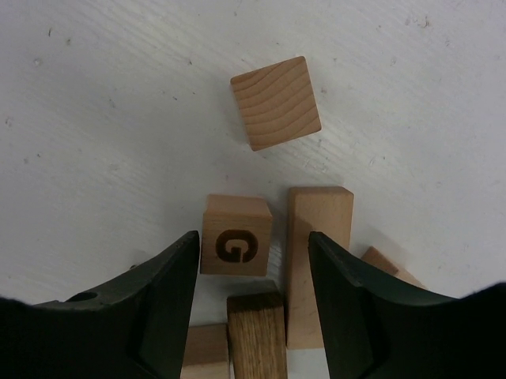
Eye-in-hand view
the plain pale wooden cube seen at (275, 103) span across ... 3.2 centimetres.
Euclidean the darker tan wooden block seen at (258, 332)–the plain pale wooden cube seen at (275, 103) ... 11.2 centimetres.
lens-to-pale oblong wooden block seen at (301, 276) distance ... 15.4 centimetres.
